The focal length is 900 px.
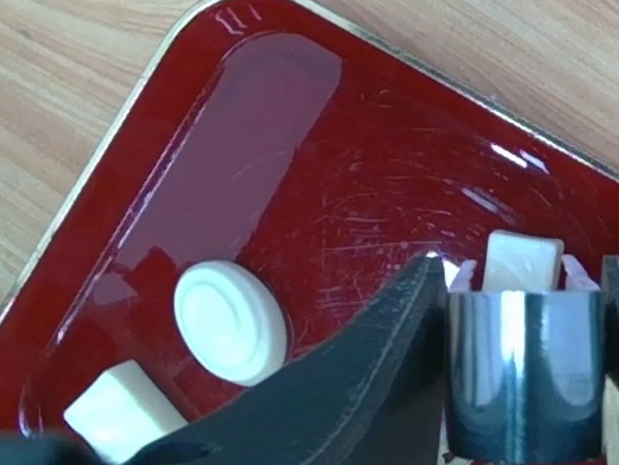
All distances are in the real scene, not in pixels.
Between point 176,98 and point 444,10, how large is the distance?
0.085 metres

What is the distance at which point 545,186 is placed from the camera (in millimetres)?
251

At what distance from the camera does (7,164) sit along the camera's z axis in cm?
31.1

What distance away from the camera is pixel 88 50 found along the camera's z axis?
1.002 feet

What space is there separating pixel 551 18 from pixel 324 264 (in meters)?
0.099

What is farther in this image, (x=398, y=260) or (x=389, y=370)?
(x=398, y=260)

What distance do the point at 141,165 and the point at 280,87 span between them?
4.8 cm

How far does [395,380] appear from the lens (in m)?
0.101

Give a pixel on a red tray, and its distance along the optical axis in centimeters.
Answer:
[268,130], 28.0 centimeters

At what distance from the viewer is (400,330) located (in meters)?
0.112

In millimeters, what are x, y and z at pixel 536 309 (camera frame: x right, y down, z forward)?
(29, 10, 112)

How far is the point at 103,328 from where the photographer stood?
0.292 m

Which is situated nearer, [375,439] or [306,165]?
[375,439]

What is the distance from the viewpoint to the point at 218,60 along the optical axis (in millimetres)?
285

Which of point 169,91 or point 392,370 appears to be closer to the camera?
point 392,370

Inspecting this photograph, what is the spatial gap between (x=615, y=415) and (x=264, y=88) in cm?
18.6

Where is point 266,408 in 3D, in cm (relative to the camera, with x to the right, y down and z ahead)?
(-0.3, 1.7, 9.1)

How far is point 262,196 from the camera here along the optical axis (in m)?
0.279
